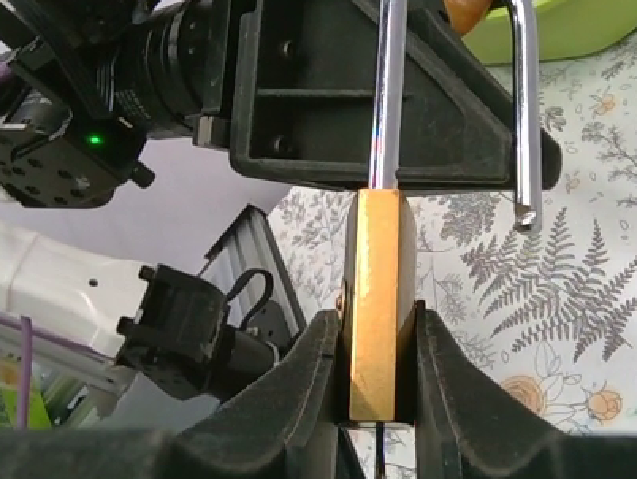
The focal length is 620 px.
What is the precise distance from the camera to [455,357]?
108 millimetres

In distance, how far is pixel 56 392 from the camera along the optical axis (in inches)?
39.20

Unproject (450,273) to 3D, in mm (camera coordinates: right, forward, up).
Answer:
(100, 462, -26)

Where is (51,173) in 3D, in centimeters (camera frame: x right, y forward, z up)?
(-12.4, 30.5, 3.1)

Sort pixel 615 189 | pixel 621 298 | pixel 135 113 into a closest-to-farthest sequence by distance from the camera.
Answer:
pixel 135 113, pixel 621 298, pixel 615 189

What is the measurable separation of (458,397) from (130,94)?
0.218m

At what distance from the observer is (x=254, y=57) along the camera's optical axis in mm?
188

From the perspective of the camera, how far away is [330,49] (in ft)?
0.619

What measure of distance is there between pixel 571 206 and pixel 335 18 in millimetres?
272

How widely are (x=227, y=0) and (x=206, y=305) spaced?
339 millimetres

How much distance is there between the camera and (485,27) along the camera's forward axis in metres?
0.466

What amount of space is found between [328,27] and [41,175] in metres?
0.182

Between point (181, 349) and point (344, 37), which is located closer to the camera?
point (344, 37)

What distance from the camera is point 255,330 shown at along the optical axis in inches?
24.69

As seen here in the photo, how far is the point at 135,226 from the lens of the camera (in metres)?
0.811

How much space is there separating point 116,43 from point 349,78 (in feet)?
0.405

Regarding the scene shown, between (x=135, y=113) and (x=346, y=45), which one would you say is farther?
(x=135, y=113)

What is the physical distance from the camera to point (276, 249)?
0.725 m

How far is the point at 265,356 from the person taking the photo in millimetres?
547

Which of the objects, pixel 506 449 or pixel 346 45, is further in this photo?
pixel 346 45

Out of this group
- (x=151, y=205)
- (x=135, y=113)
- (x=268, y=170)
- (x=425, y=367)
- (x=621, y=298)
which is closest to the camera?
(x=425, y=367)

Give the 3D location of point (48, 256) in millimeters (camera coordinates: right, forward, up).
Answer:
(-196, 477, -12)

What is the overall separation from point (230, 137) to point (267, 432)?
0.131 metres
